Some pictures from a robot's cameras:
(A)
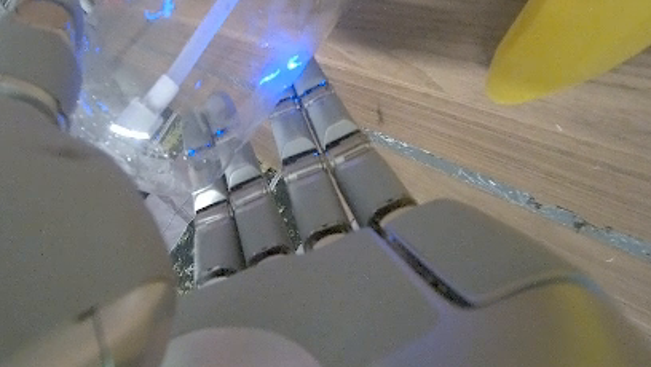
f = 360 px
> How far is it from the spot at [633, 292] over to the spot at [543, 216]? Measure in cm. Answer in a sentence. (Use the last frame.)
My estimate is 7.3 cm.
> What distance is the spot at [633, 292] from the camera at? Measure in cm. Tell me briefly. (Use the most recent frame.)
Somewhere near 27.8 cm.
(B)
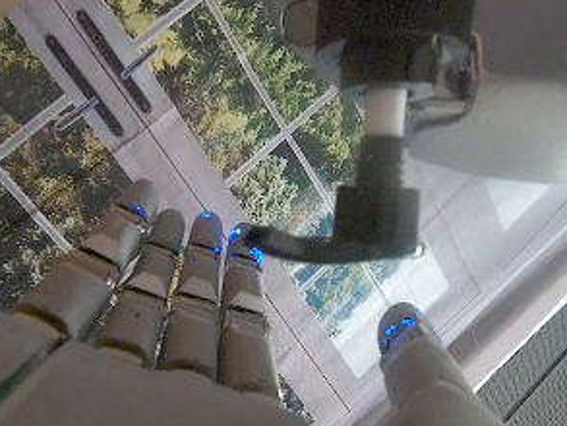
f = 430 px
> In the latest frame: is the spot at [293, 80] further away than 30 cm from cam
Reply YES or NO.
YES
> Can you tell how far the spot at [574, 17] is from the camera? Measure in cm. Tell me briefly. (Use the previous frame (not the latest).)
Close to 12.0 cm.
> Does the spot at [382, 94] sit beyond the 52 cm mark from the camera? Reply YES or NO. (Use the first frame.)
NO
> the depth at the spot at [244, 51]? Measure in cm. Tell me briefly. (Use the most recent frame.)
Estimated at 61.0 cm.
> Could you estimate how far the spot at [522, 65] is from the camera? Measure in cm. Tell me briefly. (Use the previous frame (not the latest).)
Approximately 14.4 cm.
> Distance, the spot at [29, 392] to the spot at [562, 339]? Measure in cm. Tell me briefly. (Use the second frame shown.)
Estimated: 184.7 cm.
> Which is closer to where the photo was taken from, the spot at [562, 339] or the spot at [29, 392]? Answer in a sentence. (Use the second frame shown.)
The spot at [29, 392] is the nearer one.
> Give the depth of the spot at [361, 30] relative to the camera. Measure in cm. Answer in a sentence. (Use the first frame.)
The spot at [361, 30] sits about 22.6 cm away.
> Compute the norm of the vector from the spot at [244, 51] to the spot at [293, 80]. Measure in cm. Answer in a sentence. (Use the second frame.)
The distance is about 7.9 cm.
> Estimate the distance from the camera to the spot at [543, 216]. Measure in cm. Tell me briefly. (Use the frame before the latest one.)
Approximately 26.8 cm.
